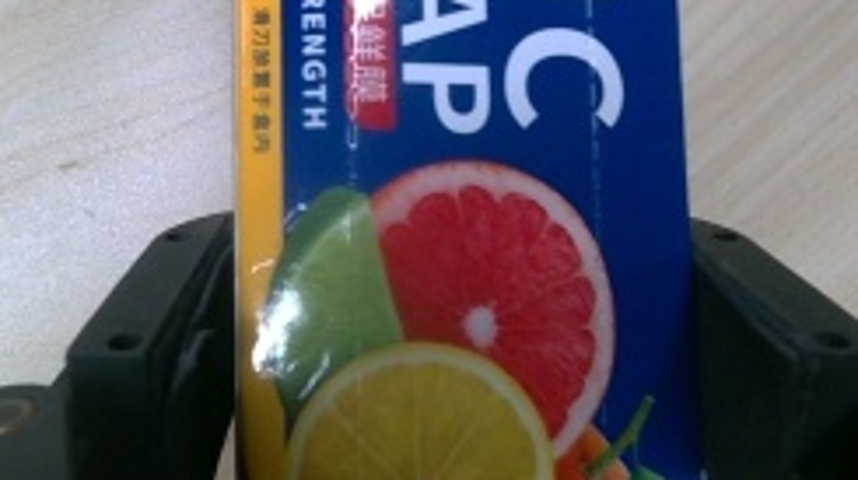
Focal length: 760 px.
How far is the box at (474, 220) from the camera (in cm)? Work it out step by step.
Real span ≈ 4.5 cm
Endpoints: (239, 220), (684, 220)
Span in the image = 684 − 239 = 445 px
Distance from the camera = focal length × real span / span in the image = 760 × 4.5 / 445 = 7.7 cm
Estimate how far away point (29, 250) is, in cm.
12.4
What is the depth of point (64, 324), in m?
0.124
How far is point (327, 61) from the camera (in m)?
0.075
